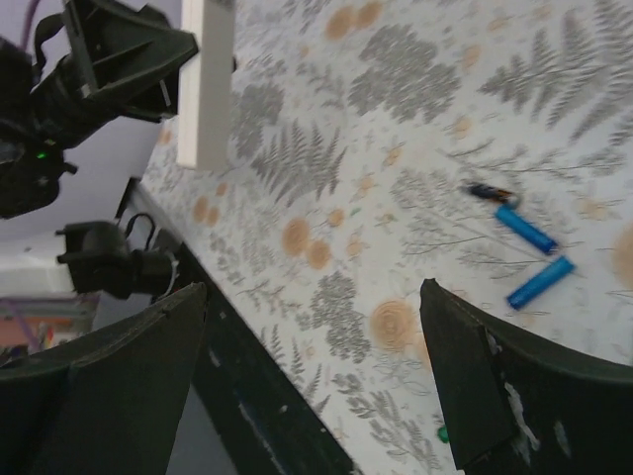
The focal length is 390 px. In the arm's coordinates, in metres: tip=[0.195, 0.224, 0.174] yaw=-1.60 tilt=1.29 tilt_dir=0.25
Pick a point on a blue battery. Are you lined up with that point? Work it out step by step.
Blue battery: at (561, 266)
Where the gripper would land if lowered vertically: (482, 322)
Gap right in the picture ≈ 0.053 m
Gap up in the picture ≈ 0.029 m
Picture right, in the arm's axes = (cos(yaw), sin(yaw)) = (cos(-1.60), sin(-1.60)) = (-0.029, -1.000)
Picture up, in the arm's axes = (-sin(yaw), cos(yaw)) = (1.000, -0.029)
Move = gap right × picture right + gap up × picture up = 0.053 × (-0.029, -1.000) + 0.029 × (1.000, -0.029) = (0.027, -0.054) m
Goal = tip + move = (0.195, 0.224) + (0.027, -0.054) = (0.222, 0.170) m
Distance to move = √(0.027² + (-0.054)²) = 0.060 m
Lined up (within 0.02 m)? 0.060 ≥ 0.02, so no
